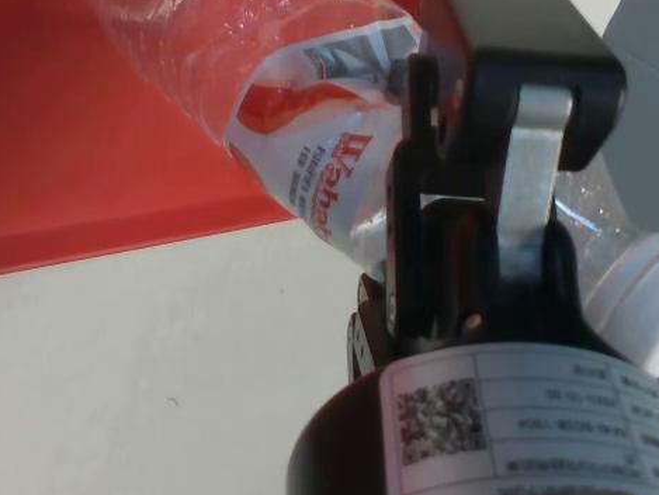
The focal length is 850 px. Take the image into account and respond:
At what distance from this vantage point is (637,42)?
1.049 metres

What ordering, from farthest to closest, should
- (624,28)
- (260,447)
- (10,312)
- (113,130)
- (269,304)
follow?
1. (624,28)
2. (260,447)
3. (269,304)
4. (10,312)
5. (113,130)

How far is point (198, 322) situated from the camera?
1.566 ft

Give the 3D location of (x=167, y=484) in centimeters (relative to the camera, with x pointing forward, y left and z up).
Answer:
(56.3, 10.6, -15.5)

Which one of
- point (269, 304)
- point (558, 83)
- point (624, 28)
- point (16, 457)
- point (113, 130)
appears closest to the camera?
point (558, 83)

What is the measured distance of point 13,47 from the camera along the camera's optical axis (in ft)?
0.984

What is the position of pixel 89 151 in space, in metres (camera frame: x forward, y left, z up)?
(0.349, 0.099, 0.040)

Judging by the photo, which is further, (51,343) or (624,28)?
(624,28)

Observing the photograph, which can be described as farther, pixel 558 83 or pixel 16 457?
pixel 16 457

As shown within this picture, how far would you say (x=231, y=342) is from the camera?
0.509 m

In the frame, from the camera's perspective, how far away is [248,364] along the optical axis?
1.760 feet

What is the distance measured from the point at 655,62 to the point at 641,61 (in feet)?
0.086

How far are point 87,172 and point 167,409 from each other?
0.201m

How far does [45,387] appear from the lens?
429 mm

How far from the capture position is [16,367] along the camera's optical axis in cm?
40.7

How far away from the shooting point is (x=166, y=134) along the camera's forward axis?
371 millimetres

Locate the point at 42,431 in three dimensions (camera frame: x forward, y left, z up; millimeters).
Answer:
(448, 149, -96)

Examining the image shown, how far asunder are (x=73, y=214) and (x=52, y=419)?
0.138m

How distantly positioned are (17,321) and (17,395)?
5.1 cm

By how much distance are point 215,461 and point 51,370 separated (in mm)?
192

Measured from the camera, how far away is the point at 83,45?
0.318m

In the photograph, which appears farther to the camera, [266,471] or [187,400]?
[266,471]

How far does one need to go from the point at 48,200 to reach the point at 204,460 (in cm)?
27.7
